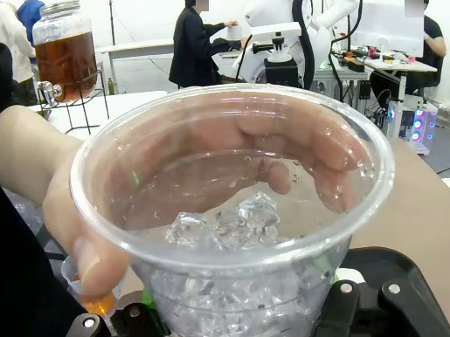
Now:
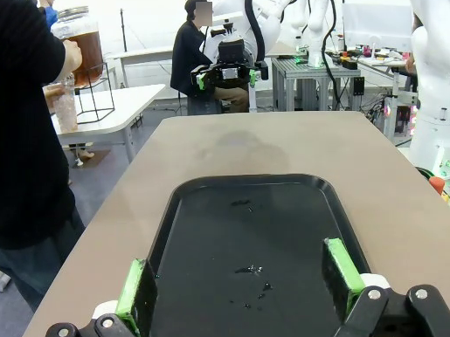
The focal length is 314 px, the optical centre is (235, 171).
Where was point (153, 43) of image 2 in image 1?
[143, 35]
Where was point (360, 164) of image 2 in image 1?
[429, 223]
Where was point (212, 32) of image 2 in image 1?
[255, 47]
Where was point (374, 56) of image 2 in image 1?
[382, 58]
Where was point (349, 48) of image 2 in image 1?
[352, 47]
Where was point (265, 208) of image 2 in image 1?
hidden
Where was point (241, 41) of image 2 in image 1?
[293, 62]
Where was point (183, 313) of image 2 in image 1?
out of view
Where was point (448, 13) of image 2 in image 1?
out of view
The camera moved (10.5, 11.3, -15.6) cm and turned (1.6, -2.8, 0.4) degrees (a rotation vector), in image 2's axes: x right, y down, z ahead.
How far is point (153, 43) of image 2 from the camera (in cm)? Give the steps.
Same point in image 1: (143, 35)
Lens distortion: too large to triangulate
Estimated depth ≈ 378.7 cm
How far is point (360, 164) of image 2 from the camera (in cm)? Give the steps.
Same point in image 1: (429, 223)
Lens distortion: too large to triangulate
Estimated depth ≈ 60.5 cm
